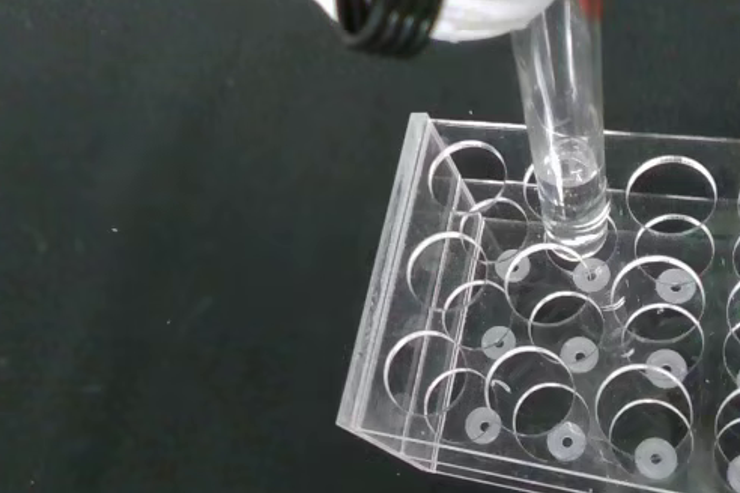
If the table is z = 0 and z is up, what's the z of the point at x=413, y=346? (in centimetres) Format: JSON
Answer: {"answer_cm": 4.3}
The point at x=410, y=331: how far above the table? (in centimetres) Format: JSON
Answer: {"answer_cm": 4.8}
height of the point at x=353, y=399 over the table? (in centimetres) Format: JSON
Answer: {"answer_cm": 6.5}
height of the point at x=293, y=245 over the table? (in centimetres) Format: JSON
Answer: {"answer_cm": 0.0}
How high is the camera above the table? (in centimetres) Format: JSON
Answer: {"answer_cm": 26.2}
